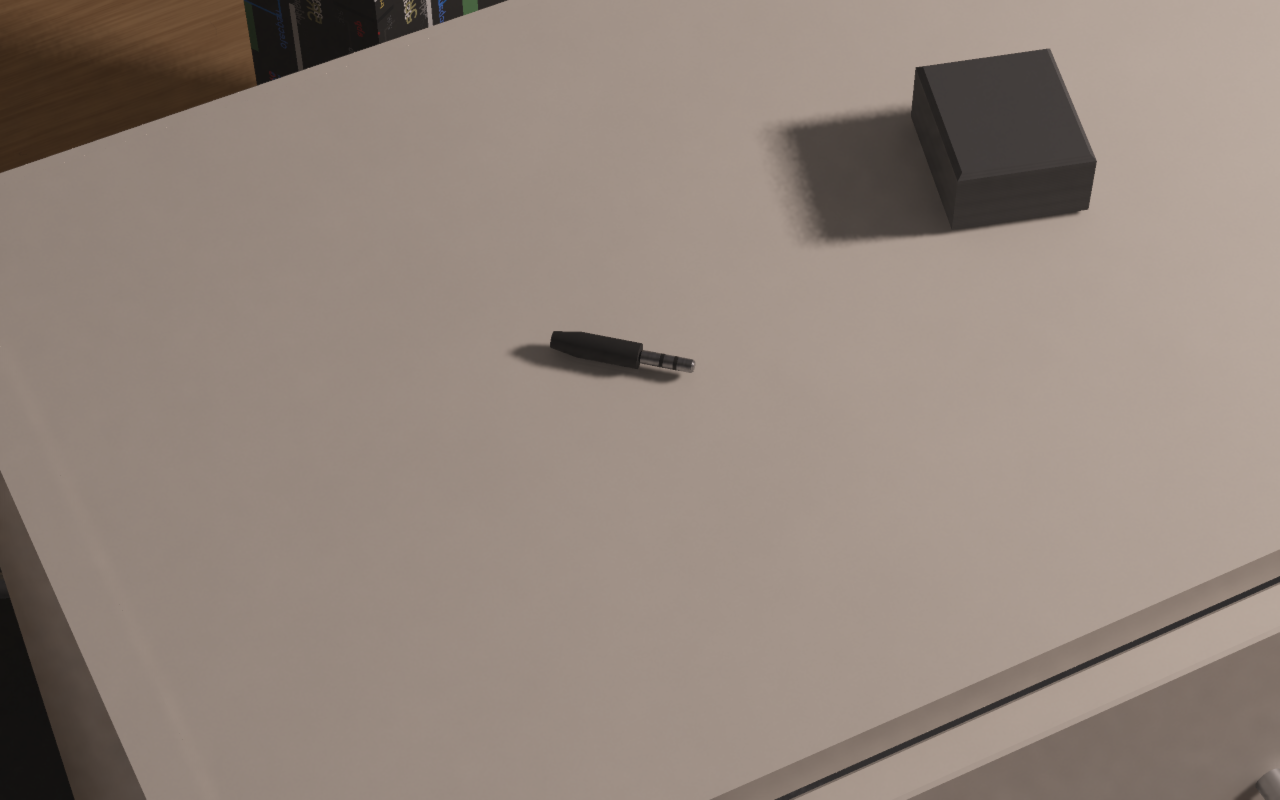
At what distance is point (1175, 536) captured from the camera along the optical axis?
0.651 m

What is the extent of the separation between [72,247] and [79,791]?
246mm

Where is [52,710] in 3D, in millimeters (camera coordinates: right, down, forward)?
(-184, 97, 861)

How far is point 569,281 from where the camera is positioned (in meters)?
0.703

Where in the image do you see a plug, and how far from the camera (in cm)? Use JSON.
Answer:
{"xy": [615, 351], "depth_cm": 68.0}

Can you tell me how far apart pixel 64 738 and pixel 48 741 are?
18.0cm

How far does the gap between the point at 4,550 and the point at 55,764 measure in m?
0.261

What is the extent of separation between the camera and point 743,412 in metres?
0.676

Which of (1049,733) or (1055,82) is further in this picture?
(1055,82)

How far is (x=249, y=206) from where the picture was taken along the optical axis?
72.1 centimetres

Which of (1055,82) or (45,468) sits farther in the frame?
(1055,82)

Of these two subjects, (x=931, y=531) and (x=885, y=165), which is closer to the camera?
(x=931, y=531)

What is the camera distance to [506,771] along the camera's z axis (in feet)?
2.005

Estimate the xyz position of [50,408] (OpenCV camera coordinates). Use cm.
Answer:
(-14.6, 0.2, 67.8)

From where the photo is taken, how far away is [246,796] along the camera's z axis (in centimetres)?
60.7

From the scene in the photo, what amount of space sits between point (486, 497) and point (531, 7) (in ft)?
0.565

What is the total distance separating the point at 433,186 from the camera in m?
0.725

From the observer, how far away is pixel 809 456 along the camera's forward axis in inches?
26.25
